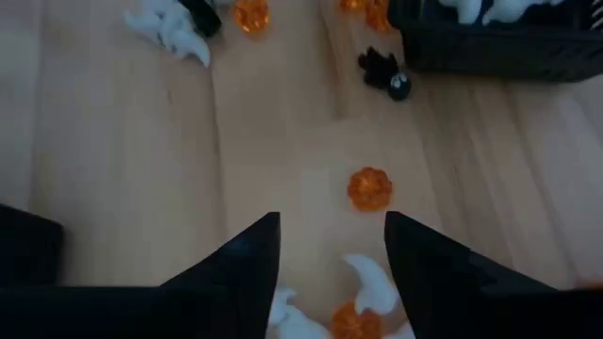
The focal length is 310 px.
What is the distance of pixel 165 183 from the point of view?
0.185 m

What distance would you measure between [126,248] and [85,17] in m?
0.184

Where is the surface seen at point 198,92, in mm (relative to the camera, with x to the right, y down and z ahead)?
(-69, -50, 197)

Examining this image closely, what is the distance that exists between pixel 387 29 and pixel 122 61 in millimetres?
182

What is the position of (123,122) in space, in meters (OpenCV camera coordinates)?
(-0.121, -0.031, 0.202)

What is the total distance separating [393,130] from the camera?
0.551 ft

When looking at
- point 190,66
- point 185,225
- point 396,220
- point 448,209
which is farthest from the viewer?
point 190,66

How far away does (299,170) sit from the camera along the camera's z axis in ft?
0.564

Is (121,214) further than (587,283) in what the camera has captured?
Yes

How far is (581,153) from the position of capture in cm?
14.8

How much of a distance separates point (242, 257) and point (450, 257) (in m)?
0.048

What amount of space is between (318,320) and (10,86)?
27.8 cm

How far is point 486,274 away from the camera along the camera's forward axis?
0.206 feet

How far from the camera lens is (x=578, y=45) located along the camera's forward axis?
0.391ft

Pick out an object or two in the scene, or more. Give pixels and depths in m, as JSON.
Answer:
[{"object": "white ghost", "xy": [371, 282], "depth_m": 0.145}]

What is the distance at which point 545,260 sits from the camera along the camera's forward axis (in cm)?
14.0

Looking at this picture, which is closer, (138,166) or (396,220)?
(396,220)

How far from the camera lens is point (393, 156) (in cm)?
16.4
